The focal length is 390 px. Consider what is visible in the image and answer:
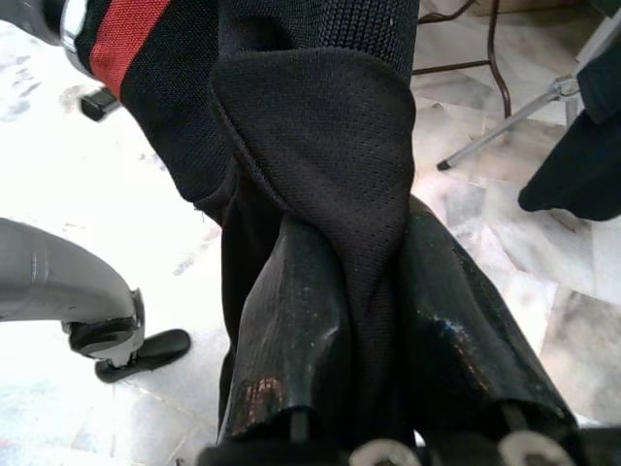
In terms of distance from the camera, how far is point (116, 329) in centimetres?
47.1

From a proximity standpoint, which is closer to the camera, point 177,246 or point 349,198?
point 349,198

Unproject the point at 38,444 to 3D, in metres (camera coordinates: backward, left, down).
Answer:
(-0.726, 0.515, 0.404)

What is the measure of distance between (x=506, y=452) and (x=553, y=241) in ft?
3.67

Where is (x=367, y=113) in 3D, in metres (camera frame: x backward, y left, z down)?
(-0.067, -0.009, -0.020)

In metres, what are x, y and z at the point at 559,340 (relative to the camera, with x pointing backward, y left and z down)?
(-0.880, -0.558, 0.254)

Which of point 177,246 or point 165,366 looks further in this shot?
point 177,246

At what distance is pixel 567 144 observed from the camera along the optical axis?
0.86m

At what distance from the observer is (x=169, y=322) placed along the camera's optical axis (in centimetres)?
83.8

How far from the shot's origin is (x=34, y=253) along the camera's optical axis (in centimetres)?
35.1

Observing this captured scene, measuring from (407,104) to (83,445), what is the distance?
0.90m

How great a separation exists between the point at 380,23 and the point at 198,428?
82.6cm

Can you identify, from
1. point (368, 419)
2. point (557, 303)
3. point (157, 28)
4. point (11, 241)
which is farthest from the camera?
point (557, 303)

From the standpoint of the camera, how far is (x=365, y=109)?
6.7 centimetres

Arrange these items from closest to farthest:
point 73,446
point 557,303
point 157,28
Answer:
point 157,28 → point 73,446 → point 557,303

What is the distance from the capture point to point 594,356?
2.848 ft

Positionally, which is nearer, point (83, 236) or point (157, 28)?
point (157, 28)

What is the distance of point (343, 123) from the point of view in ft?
0.22

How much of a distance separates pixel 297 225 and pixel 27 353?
0.98 metres

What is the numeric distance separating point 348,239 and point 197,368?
831 millimetres

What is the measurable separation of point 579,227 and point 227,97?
3.956ft

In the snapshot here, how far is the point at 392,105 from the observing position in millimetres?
69

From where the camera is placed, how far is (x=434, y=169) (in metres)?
1.10
